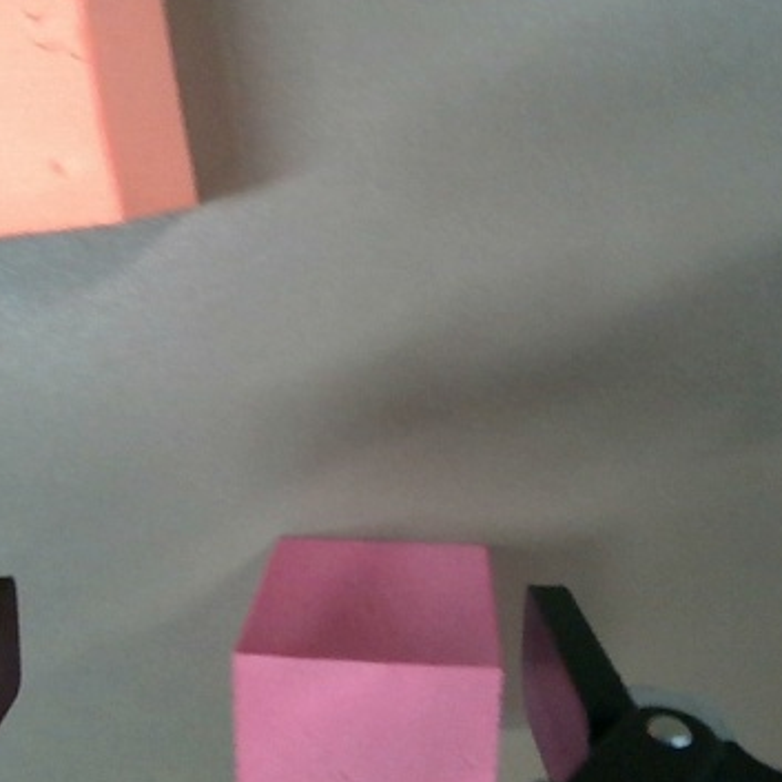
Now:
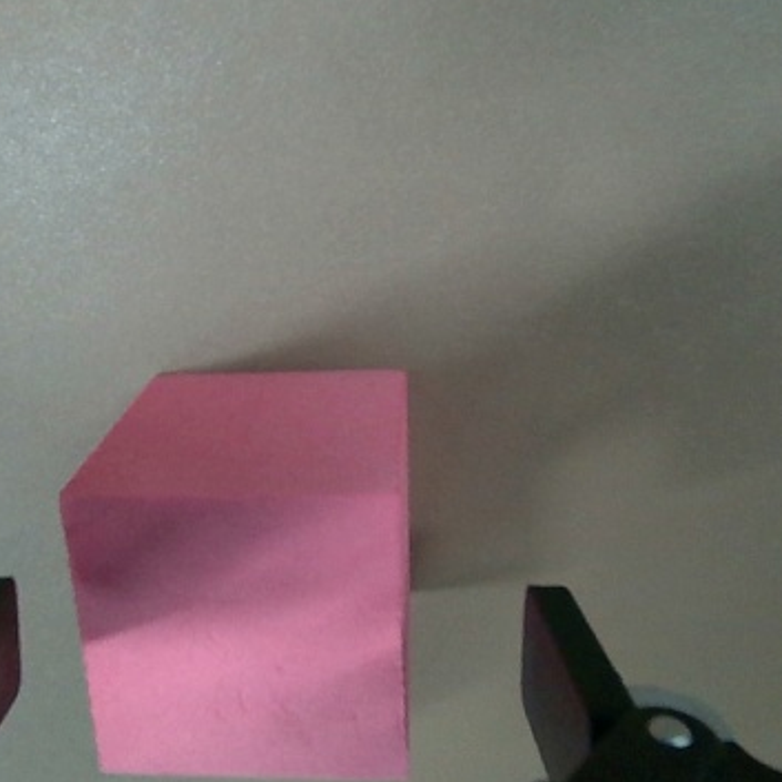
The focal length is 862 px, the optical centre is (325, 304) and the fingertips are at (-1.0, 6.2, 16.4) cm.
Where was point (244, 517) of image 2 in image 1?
[374, 681]
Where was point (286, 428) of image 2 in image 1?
[397, 599]
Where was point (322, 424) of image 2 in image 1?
[425, 596]
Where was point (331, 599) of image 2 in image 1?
[440, 752]
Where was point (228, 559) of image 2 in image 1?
[364, 717]
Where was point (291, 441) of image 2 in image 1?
[403, 613]
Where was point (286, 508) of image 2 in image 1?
[406, 675]
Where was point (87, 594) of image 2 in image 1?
[249, 735]
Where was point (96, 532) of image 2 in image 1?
[259, 686]
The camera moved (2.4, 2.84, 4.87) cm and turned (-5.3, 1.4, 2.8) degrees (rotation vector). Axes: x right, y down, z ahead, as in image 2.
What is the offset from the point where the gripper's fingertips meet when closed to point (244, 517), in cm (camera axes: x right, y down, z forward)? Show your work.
In image 1: (374, 681)
Lens distortion: small
Corrected for the turn = (374, 681) rotated by (5.3, -1.4, -2.8) degrees = (367, 587)
Disparity in x = 367 − 244 = 123 px
Pixels from centre = 367 − 325 = 42 px
Depth = (focal length × move right − pixels from centre × move ahead) / disparity = (862 × 2.4 − 42 × 4.87) / 123 = (2068.8 − 204.54) / 123 = 1864.26 / 123 = 15.2 cm
Right of the camera = (x − centre x) × depth / focal length = (244 − 325) × 15.2 / 862 = -1.4 cm
Down from the camera = (y − centre y) × depth / focal length = (517 − 304) × 15.2 / 862 = 3.8 cm
From the fingertips = (right, down, depth) − fingertips = (-1.4, 3.8, 15.2) − (-1.0, 6.2, 16.4) = (-0.4, -2.4, -1.2) cm
Between the fingers? no
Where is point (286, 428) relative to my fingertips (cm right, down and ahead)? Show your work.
In image 1: (397, 599)
Lens distortion: small
Corrected for the turn = (397, 599) rotated by (5.3, -1.4, -2.8) degrees = (386, 509)
Disparity in x = 386 − 286 = 100 px
Pixels from centre = 386 − 325 = 61 px
Depth = (focal length × move right − pixels from centre × move ahead) / disparity = (862 × 2.4 − 61 × 4.87) / 100 = (2068.8 − 297.07) / 100 = 1771.73 / 100 = 17.7 cm
Right of the camera = (x − centre x) × depth / focal length = (286 − 325) × 17.7 / 862 = -0.8 cm
Down from the camera = (y − centre y) × depth / focal length = (428 − 304) × 17.7 / 862 = 2.5 cm
From the fingertips = (right, down, depth) − fingertips = (-0.8, 2.5, 17.7) − (-1.0, 6.2, 16.4) = (0.2, -3.7, 1.3) cm
Between the fingers? no
